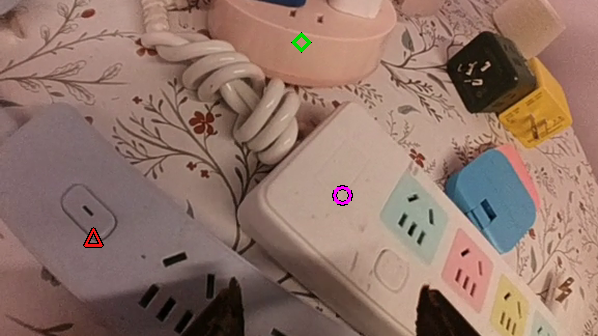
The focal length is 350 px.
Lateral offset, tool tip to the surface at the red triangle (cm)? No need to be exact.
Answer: left by 7 centimeters
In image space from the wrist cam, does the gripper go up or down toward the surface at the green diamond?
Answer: up
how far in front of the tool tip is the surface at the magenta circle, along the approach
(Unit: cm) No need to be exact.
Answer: 5 centimeters
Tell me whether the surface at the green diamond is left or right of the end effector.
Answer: left
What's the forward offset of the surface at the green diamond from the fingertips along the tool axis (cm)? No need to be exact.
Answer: 9 centimeters
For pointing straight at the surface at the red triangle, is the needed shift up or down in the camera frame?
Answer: up
